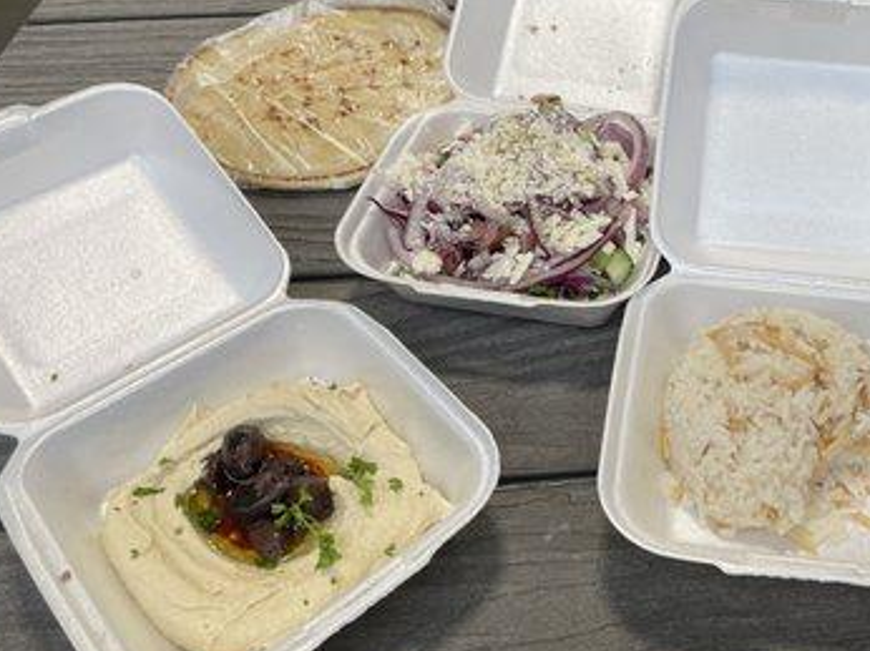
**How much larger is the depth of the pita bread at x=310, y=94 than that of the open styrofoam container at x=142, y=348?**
Seen from the camera, the pita bread at x=310, y=94 lies further off than the open styrofoam container at x=142, y=348 by about 0.098 m.

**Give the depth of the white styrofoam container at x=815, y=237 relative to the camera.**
The photo places the white styrofoam container at x=815, y=237 at a depth of 0.599 m.

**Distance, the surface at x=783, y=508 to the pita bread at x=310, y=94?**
Measured point to point, the surface at x=783, y=508 and the pita bread at x=310, y=94 are 0.317 m apart.

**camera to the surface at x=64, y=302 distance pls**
The depth of the surface at x=64, y=302 is 0.577 m.

